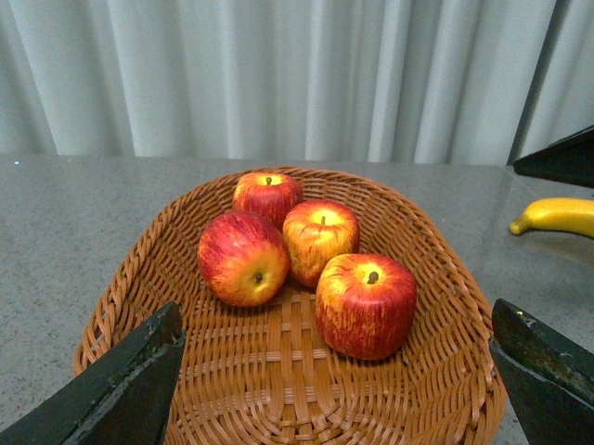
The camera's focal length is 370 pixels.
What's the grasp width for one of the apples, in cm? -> 6.5
